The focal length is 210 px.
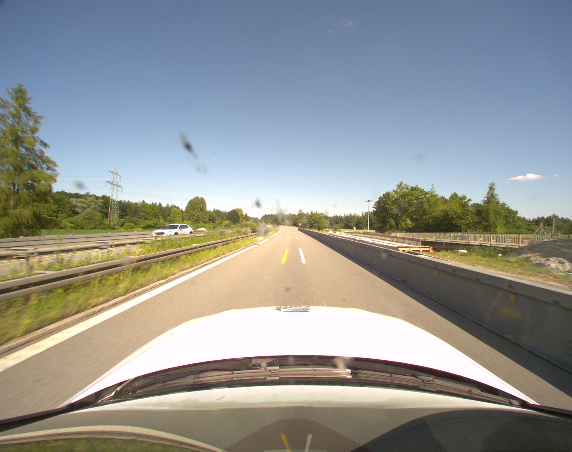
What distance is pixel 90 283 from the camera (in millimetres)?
4830

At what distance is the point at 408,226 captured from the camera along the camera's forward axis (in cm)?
6082

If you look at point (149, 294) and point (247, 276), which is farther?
point (247, 276)

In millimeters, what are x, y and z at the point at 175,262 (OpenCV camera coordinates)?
(-4137, 1345, 7698)

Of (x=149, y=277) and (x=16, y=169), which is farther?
(x=16, y=169)

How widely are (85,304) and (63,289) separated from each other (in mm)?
791

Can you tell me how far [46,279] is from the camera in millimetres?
3722

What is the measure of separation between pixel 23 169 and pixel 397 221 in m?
70.3

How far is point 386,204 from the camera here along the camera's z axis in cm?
6276

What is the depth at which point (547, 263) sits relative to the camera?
711cm

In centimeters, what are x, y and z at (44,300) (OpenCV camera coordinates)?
(-410, 125, 358)

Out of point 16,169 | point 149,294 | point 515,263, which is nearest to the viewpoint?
point 149,294

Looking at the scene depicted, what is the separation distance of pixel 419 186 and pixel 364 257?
51302 mm

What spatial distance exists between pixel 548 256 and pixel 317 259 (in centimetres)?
827

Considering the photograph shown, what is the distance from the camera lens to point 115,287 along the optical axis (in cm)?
467

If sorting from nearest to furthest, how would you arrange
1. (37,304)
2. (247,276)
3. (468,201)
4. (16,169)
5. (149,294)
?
(37,304) → (149,294) → (247,276) → (16,169) → (468,201)

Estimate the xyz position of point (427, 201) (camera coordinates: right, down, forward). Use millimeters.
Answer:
(30748, -5151, 47810)

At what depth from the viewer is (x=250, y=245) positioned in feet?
57.5

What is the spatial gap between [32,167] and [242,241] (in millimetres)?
19767

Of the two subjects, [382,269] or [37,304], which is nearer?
[37,304]

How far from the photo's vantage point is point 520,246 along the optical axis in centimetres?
868

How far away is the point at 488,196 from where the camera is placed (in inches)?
1371

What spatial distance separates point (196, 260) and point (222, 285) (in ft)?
10.9
